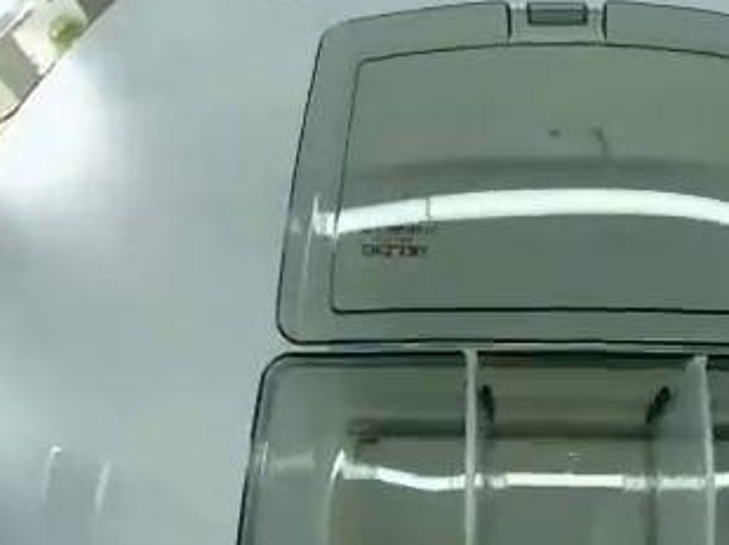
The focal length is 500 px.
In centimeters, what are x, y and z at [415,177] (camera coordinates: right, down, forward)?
(1.4, -2.9, 14.6)

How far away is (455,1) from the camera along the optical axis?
312mm

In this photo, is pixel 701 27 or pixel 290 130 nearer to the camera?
pixel 701 27

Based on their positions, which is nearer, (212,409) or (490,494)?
(490,494)

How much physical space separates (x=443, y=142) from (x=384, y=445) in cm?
9.6

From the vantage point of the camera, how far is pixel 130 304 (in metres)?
0.24

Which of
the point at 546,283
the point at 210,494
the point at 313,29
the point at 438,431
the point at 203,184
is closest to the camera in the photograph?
the point at 546,283

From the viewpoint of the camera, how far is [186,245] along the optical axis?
9.61 inches

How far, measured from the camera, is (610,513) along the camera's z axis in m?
0.12

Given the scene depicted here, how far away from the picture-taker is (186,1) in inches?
20.99

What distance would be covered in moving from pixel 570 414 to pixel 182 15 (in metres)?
0.58

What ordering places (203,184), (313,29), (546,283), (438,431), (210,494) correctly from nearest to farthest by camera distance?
1. (546,283)
2. (438,431)
3. (210,494)
4. (203,184)
5. (313,29)

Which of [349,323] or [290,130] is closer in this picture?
[349,323]

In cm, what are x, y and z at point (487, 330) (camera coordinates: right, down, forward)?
(3.1, 1.4, 12.3)

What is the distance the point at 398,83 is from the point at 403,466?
0.12 meters

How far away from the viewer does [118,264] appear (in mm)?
260

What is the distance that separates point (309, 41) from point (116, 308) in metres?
0.22

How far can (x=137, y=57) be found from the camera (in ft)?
1.52

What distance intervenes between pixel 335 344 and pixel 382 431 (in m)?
0.04

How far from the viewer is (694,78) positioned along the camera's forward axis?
124 mm

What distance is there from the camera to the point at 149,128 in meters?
0.34

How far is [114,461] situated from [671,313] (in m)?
0.22

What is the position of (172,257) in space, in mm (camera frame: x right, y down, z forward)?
(-99, -11, 243)
